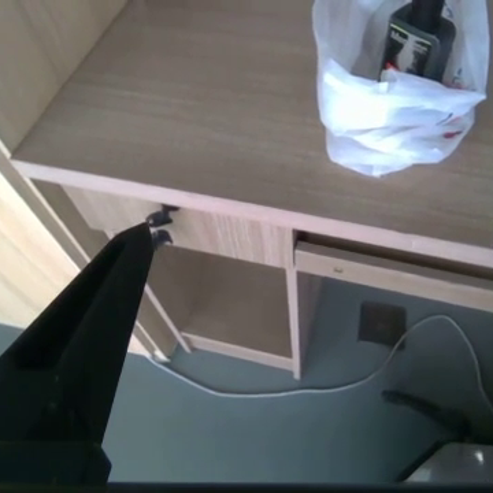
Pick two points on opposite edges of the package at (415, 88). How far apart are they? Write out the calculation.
Actual size: about 15.2 cm
Edge pixels: (318, 88), (485, 88)
Size in the image = 485 - 318 = 167 px
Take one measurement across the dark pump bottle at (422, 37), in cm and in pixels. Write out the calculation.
Actual size: about 5.8 cm
Edge pixels: (389, 31), (452, 43)
Size in the image = sqrt((452 - 389)^2 + (43 - 31)^2) = 64 px
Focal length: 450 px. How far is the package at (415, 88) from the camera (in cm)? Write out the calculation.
Distance = focal length * actual size / size in the image = 450 * 15.2 / 167 = 41.0 cm
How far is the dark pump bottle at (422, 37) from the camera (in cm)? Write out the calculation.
Distance = focal length * actual size / size in the image = 450 * 5.8 / 64 = 40.8 cm
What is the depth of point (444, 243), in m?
0.407
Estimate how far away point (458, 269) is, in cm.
49.5
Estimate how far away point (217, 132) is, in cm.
47.2
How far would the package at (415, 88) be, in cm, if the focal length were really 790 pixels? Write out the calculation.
Distance = focal length * actual size / size in the image = 790 * 15.2 / 167 = 71.9 cm
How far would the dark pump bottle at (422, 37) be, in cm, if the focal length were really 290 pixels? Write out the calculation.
Distance = focal length * actual size / size in the image = 290 * 5.8 / 64 = 26.3 cm
